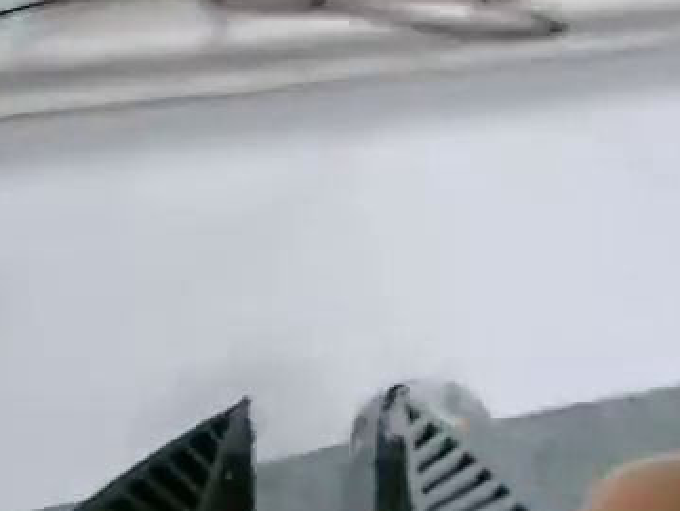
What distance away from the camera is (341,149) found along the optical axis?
37.5 cm

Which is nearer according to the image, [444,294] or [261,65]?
[261,65]

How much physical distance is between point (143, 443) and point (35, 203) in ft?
0.506

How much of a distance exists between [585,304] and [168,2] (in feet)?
0.898

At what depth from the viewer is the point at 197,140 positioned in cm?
35.5

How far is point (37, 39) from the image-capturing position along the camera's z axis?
0.977ft

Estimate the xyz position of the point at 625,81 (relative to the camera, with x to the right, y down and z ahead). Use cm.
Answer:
(12.5, -7.6, 39.2)

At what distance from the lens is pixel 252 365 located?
0.434m

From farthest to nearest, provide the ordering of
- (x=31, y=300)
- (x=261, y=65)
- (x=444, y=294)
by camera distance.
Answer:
(x=444, y=294), (x=31, y=300), (x=261, y=65)

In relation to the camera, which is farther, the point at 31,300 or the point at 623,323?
the point at 623,323

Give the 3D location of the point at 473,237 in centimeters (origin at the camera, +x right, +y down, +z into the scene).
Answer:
(6.5, -0.9, 42.3)

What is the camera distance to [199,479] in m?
0.115

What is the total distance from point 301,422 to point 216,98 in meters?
0.200

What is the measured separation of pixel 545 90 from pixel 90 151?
0.197 metres

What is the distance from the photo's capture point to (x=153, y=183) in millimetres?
361

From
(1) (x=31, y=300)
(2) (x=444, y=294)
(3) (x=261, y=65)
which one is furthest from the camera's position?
(2) (x=444, y=294)

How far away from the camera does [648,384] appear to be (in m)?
0.524

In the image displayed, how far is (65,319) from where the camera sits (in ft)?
1.275

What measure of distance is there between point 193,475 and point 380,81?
26.6cm

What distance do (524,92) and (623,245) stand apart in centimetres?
11.5

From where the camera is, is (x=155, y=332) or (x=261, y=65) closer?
(x=261, y=65)

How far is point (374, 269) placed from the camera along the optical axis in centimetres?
41.9

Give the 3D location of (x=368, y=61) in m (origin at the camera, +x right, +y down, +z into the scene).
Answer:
(0.011, -0.074, 0.336)
